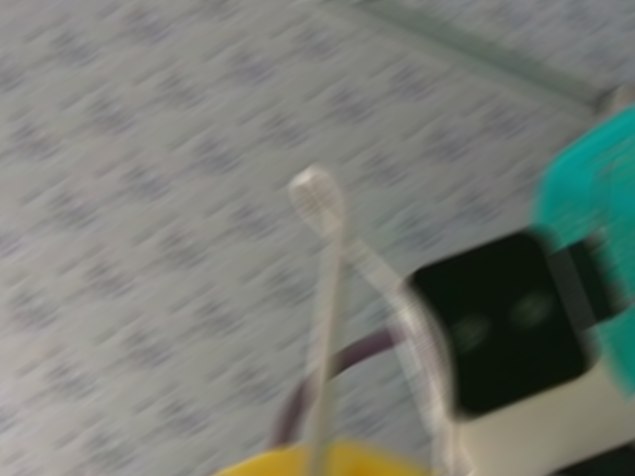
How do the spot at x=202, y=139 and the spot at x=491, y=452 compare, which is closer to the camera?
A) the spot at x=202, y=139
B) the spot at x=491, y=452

B

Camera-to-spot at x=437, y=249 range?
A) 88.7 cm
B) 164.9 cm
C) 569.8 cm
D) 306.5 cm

A

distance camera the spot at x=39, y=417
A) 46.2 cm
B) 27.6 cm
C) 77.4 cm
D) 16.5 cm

C

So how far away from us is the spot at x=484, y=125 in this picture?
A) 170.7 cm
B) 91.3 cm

B

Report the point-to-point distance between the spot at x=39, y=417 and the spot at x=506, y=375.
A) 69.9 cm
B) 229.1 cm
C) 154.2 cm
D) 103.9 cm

A

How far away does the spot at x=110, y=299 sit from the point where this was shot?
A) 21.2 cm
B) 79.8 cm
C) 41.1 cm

B

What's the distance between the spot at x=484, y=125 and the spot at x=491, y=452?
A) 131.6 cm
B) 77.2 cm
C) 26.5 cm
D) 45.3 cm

B

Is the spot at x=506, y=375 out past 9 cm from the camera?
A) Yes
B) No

A

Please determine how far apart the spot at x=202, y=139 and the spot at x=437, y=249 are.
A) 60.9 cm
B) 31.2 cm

B

